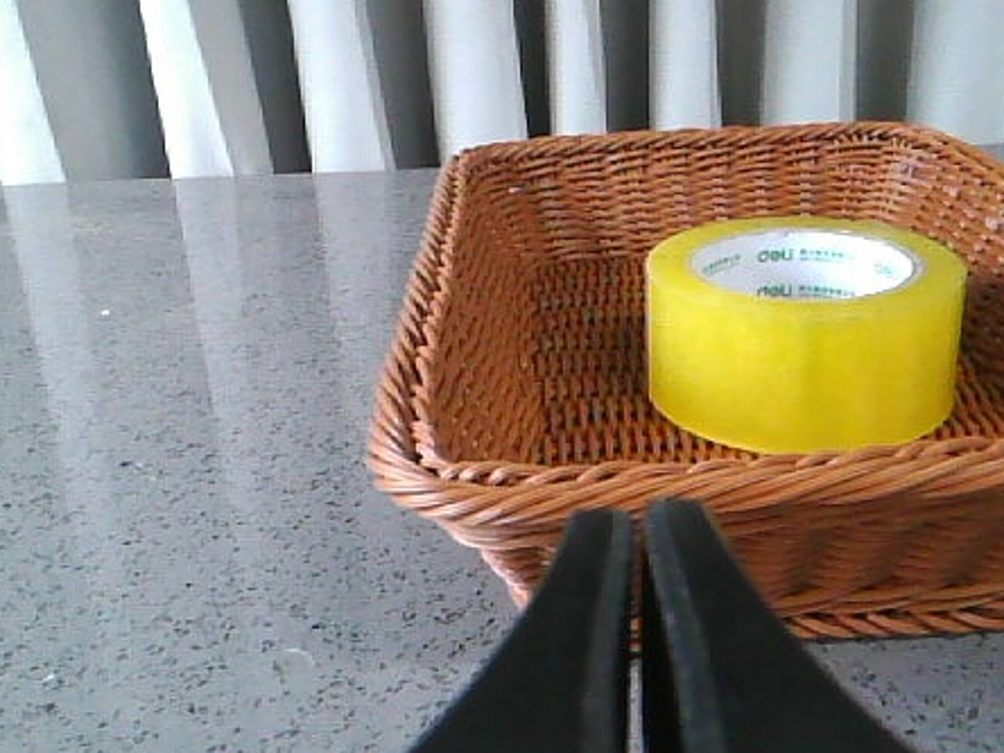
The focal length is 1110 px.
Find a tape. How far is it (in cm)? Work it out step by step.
Pixel: (799, 331)
Endpoints: (647, 334), (957, 334)
Apparent size = 957 - 647 = 310 px
Physical size ≈ 10.3 cm
Depth = focal length × physical size / apparent size = 1110 × 10.3 / 310 = 36.9 cm
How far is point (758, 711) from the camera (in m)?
0.074
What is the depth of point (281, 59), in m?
0.758
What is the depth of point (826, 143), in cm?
55.2
